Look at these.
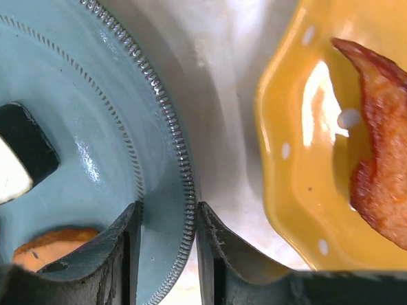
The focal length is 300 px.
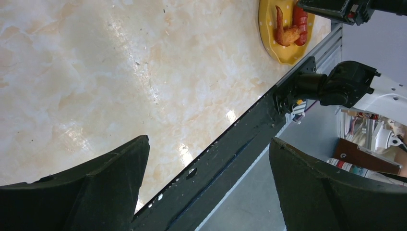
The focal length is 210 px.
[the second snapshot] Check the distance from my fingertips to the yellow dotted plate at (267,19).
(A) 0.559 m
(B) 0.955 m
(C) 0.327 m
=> (C)
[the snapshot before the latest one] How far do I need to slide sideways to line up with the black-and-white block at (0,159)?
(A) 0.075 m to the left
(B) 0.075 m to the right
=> (A)
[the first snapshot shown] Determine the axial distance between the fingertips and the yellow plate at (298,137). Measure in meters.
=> 0.005 m
